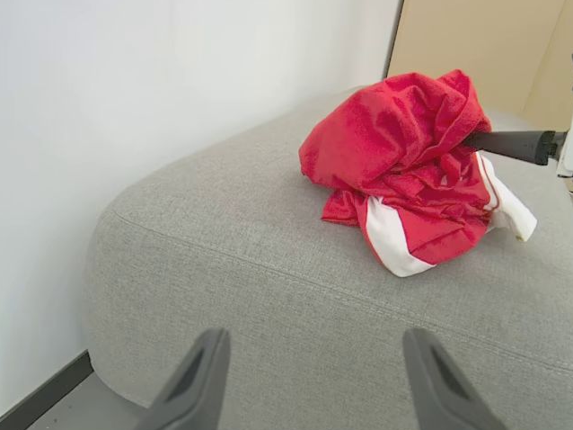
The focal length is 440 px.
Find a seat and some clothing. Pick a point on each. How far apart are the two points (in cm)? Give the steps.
Seat: pixel (254, 238), depth ≈ 41.1 cm
Clothing: pixel (407, 148), depth ≈ 36.9 cm
Offset across the image ≈ 15.2 cm
Depth offset = 41.1 - 36.9 = 4.2 cm
Straight-line distance = sqrt(offset across the image^2 + depth offset^2) = sqrt(15.2^2 + 4.2^2) = 15.8 cm
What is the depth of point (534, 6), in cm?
150.3
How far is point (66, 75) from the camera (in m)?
0.463
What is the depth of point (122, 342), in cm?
45.7
